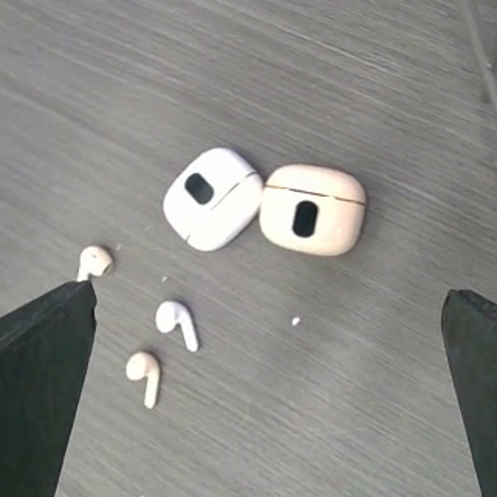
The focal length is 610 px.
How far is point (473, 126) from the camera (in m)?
0.313
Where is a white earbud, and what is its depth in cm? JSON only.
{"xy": [172, 313], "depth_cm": 33.5}
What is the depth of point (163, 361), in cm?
34.5
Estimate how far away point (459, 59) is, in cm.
31.7
